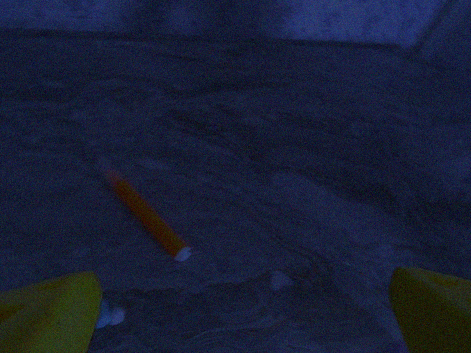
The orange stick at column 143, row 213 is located 19.6 cm from the end effector's fingertips.
